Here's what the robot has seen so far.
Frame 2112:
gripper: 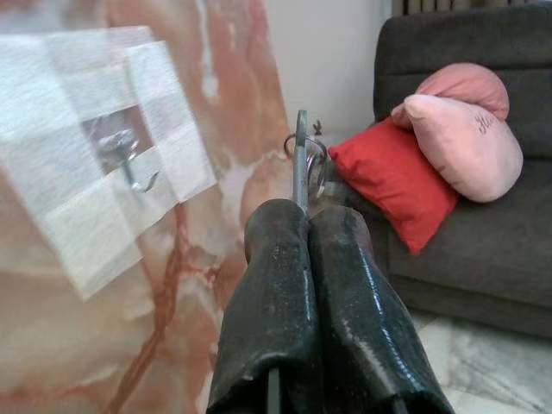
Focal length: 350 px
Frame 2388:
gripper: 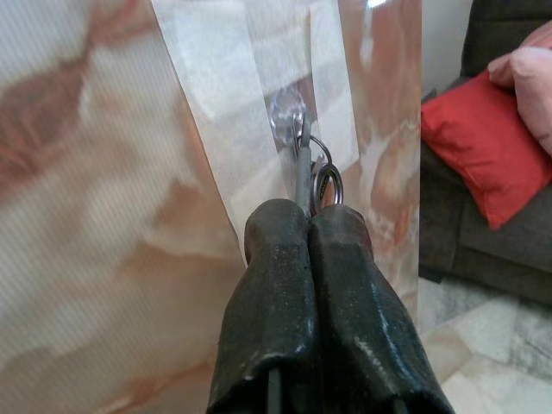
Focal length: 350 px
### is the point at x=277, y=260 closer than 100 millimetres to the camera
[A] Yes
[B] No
A

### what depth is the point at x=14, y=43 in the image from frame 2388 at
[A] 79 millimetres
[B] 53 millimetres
A

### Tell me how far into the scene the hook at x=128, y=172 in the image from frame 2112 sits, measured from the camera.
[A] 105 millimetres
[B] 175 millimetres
B

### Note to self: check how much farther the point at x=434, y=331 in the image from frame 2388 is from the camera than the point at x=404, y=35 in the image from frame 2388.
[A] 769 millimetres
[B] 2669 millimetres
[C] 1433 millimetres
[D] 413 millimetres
A

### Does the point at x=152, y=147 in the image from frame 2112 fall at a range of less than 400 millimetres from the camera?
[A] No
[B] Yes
B

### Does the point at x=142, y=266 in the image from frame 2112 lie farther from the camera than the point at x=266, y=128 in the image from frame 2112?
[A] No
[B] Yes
A

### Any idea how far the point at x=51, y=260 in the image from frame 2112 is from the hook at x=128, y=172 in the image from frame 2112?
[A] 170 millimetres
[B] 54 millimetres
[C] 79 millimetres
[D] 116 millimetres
B

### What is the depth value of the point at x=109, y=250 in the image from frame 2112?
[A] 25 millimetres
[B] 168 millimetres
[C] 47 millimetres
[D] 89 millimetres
B

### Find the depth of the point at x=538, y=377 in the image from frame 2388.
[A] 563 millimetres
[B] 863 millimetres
B

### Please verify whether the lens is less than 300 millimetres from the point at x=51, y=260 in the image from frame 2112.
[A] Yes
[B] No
A

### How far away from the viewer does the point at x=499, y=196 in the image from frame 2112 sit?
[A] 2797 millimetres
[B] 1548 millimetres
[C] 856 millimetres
C

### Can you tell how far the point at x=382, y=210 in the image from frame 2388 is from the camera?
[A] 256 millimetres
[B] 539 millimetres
A

